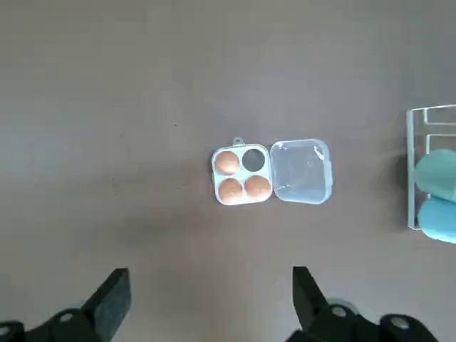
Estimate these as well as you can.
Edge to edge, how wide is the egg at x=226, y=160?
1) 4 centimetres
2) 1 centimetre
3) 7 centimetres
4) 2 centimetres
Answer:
1
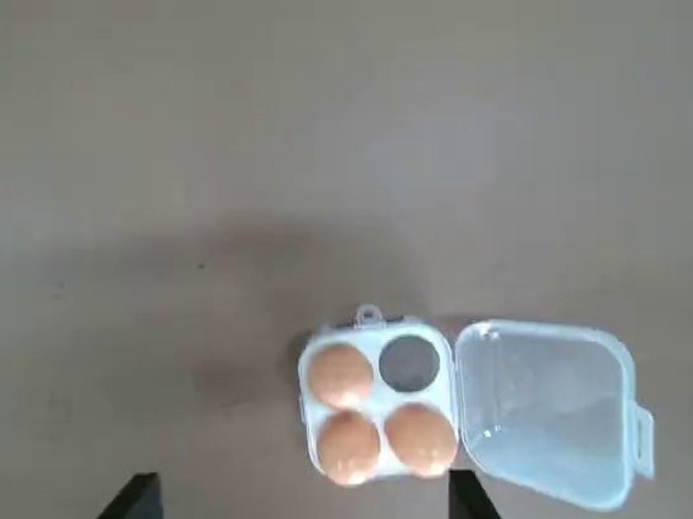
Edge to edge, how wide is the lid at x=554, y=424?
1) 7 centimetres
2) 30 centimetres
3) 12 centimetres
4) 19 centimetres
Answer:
3
